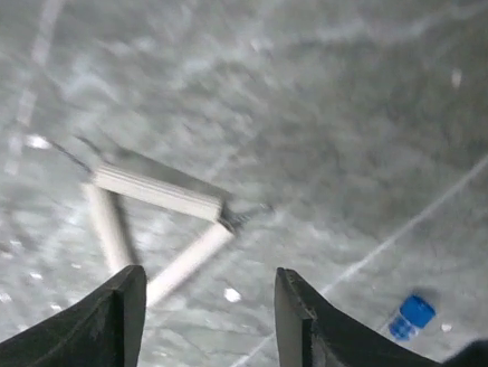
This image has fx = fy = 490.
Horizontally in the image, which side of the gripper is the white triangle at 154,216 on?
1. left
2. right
1
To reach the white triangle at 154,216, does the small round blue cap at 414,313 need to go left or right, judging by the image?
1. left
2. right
1
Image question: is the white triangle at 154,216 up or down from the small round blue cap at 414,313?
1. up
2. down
1
